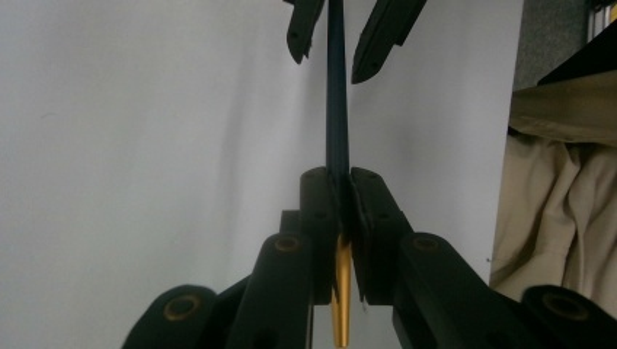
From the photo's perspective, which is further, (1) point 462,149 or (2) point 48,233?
(1) point 462,149

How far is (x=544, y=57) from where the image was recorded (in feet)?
3.186

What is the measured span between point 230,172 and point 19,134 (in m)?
0.101

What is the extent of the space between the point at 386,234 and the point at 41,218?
0.162m

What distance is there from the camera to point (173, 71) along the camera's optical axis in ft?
0.551

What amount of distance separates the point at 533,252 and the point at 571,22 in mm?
1120

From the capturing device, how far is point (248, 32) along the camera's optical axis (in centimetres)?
17.8

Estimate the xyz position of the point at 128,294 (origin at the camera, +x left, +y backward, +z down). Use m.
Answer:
(0.086, -0.150, 0.057)

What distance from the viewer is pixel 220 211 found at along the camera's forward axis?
6.39 inches

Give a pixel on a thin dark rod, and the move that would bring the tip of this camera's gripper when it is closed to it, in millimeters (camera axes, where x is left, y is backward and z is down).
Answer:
(336,109), offset (1, 19, -27)

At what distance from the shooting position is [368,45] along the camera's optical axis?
0.111 m

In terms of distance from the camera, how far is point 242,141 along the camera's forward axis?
0.555 ft

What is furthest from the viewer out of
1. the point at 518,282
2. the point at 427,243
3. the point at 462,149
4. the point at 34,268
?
the point at 518,282

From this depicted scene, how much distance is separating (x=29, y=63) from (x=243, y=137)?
4.36 inches

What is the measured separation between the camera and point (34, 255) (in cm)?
14.5

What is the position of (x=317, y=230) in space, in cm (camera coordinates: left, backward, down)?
(-0.2, -7.3, 1.3)

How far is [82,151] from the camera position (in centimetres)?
15.5

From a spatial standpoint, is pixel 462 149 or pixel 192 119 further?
pixel 462 149
